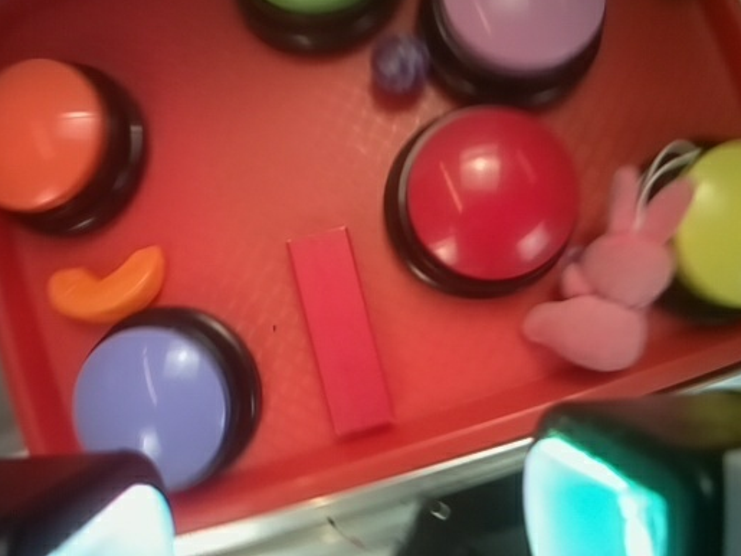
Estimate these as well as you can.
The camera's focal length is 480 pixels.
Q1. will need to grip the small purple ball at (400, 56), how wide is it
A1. My estimate is 1.0 inches.

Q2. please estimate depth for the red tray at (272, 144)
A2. 9.1 inches or so.

